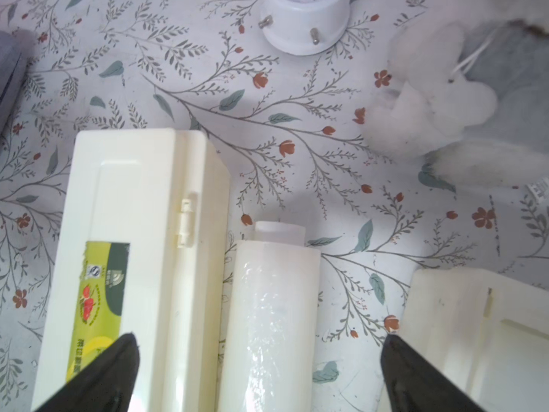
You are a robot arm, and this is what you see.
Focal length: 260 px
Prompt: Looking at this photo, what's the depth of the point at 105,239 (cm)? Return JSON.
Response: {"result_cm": 15.4}

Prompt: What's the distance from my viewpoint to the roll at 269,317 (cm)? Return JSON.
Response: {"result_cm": 17.2}

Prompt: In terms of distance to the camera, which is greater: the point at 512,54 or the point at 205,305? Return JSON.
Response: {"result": "point at 205,305"}

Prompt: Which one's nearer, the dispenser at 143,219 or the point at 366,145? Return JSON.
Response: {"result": "dispenser at 143,219"}

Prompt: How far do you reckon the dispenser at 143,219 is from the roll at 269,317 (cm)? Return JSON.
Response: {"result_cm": 10.1}

